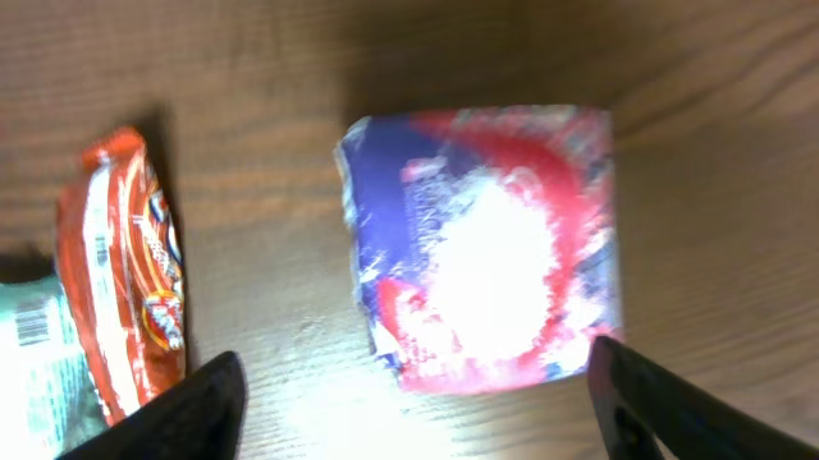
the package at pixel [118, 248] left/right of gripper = Left
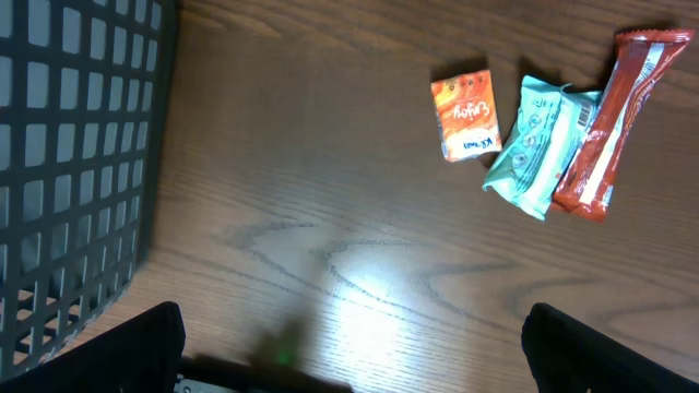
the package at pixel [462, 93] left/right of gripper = Right
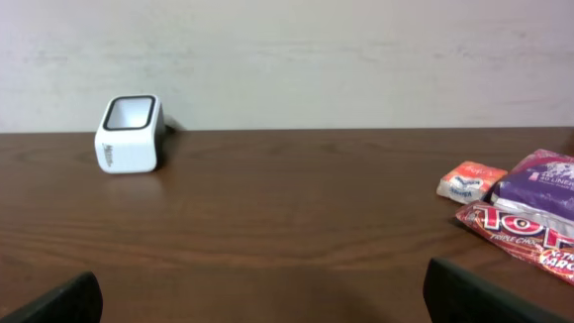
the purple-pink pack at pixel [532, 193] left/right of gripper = Right
